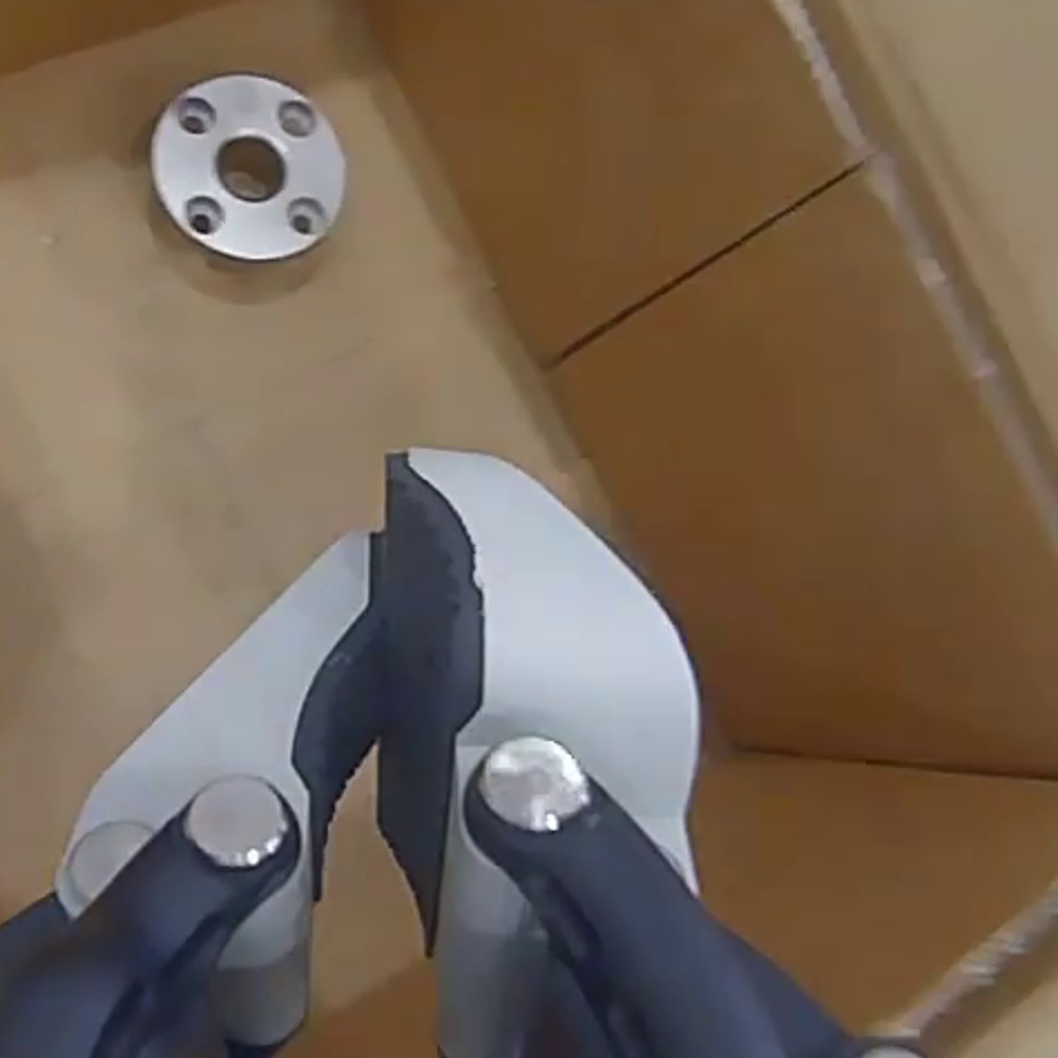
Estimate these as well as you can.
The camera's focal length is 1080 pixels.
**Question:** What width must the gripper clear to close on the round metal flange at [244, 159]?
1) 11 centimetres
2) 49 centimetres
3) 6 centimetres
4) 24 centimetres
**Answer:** 3

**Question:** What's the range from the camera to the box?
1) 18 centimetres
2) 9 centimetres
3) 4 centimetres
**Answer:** 1

